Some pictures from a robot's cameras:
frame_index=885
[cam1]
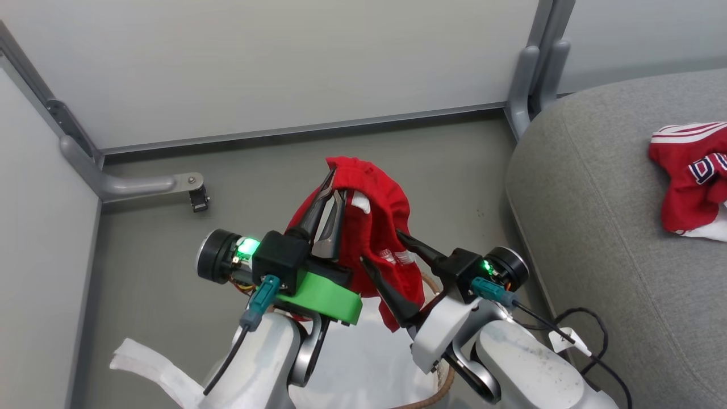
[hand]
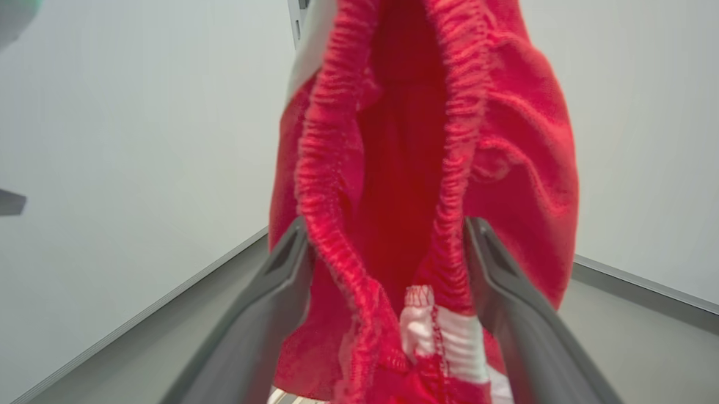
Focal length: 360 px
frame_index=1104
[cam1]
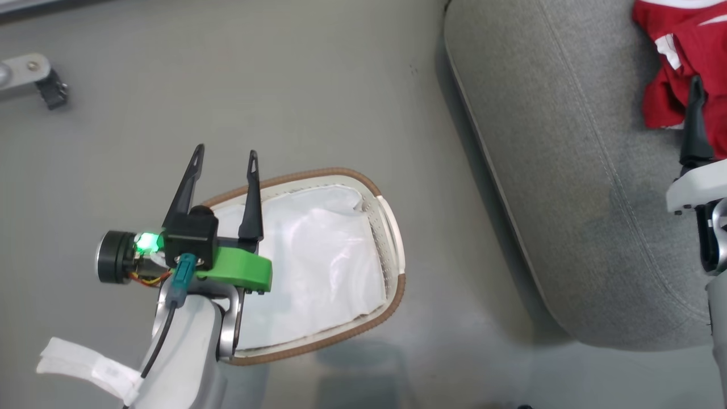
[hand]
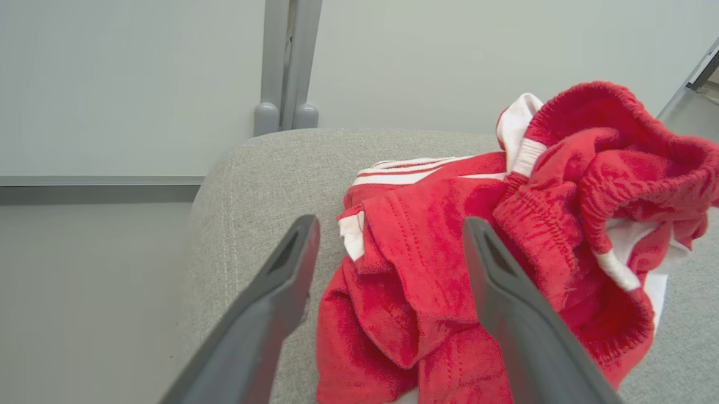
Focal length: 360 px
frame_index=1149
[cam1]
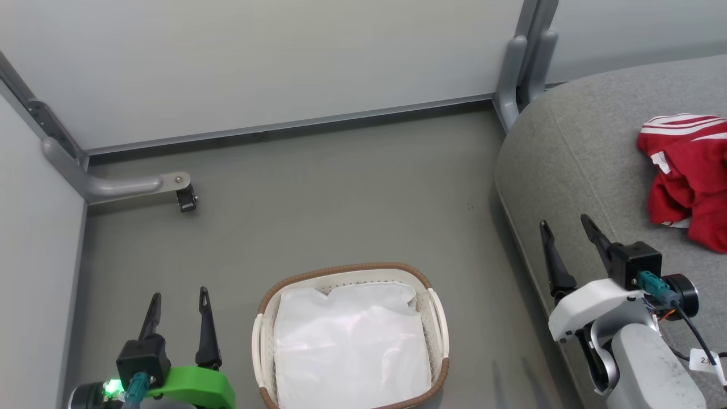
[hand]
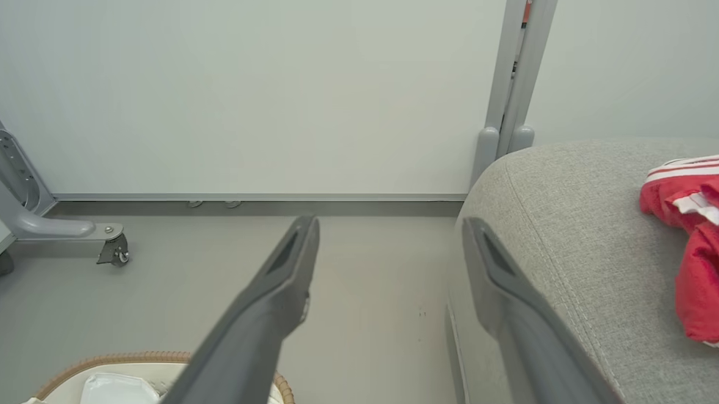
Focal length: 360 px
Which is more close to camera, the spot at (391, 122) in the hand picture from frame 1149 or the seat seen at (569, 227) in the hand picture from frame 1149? seat seen at (569, 227) in the hand picture from frame 1149
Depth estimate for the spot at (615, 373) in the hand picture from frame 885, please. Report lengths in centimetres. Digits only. 54.7
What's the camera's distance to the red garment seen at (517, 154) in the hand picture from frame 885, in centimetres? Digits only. 10.9
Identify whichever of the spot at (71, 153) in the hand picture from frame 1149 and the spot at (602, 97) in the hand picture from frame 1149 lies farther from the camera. spot at (71, 153) in the hand picture from frame 1149
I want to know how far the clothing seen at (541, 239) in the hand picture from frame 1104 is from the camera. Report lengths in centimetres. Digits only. 11.2
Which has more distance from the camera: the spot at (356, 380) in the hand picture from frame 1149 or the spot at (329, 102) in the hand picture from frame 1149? spot at (329, 102) in the hand picture from frame 1149
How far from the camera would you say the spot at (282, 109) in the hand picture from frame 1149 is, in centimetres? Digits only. 66.0
